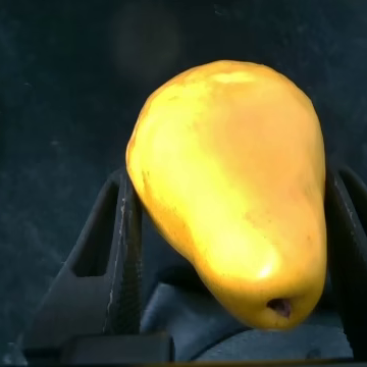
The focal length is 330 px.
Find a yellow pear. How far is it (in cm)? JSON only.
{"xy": [231, 188], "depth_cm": 8.4}
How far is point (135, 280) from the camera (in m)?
0.10
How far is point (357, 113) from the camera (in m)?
0.17
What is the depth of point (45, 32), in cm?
13.1
